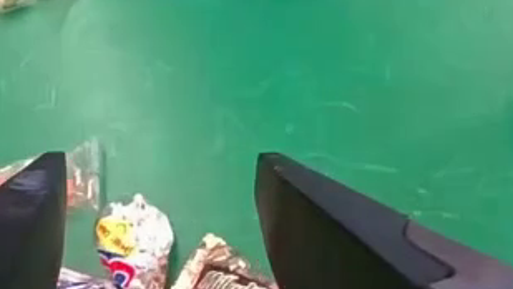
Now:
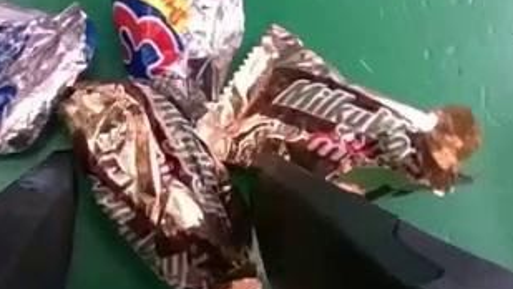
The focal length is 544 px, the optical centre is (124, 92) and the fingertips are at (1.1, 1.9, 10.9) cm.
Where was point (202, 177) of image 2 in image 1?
out of view
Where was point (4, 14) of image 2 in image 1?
[71, 274]
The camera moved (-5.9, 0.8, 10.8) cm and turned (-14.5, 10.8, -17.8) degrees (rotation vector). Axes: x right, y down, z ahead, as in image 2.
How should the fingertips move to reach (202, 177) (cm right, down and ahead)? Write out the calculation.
Same point in image 1: out of view, so can't triangulate
Depth by eye ≈ 9.5 cm
Right of the camera = (x − centre x) × depth / focal length = (202 − 124) × 9.5 / 544 = 1.4 cm
Down from the camera = (y − centre y) × depth / focal length = (177 − 92) × 9.5 / 544 = 1.5 cm
Offset = (right, down, depth) − fingertips = (1.4, 1.5, 9.5) − (1.1, 1.9, 10.9) = (0.3, -0.4, -1.4) cm
Between the fingers? yes
